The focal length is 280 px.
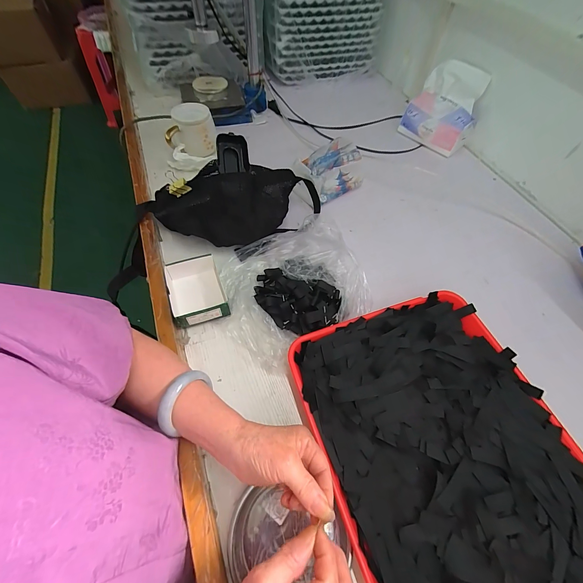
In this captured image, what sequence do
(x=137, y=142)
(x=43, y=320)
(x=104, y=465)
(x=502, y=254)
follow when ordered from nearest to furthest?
(x=104, y=465)
(x=43, y=320)
(x=502, y=254)
(x=137, y=142)

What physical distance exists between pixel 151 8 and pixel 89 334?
2.610 ft

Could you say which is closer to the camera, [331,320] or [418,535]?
[418,535]

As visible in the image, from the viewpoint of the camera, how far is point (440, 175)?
24.44 inches

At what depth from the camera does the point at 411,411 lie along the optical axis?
1.179ft

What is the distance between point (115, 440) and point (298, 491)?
164 mm

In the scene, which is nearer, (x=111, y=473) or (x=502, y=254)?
(x=111, y=473)

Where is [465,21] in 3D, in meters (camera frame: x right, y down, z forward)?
(0.399, -0.618, 0.631)

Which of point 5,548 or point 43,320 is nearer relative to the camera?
point 5,548

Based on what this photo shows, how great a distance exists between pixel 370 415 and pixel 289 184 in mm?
437

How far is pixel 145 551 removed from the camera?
0.782 feet

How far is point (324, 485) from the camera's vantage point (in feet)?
0.875

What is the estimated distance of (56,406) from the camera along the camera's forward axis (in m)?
0.201

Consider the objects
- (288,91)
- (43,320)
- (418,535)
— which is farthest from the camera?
(288,91)

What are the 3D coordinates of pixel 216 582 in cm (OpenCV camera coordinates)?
(-7.5, 28.8, 27.3)

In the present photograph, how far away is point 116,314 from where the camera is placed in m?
0.319

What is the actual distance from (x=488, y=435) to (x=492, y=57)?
0.773 m

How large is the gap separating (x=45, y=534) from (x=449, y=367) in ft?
1.437

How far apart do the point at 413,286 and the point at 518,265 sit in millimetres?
207

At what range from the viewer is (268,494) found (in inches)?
12.99

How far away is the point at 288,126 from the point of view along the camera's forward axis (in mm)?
756

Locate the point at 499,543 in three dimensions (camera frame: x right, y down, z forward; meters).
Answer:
(0.220, 0.267, 0.292)

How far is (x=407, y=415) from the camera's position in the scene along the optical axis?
35.8 cm
